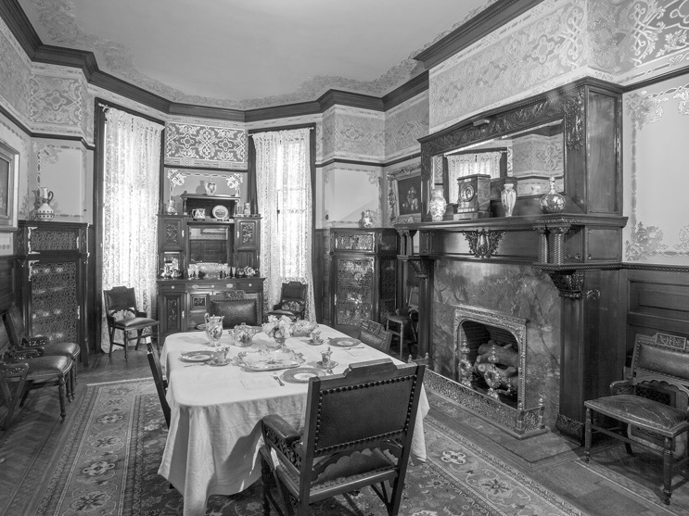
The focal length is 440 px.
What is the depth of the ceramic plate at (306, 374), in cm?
284.4
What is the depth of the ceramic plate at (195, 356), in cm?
319.3
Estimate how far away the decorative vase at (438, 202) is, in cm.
507.4
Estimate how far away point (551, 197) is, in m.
3.699
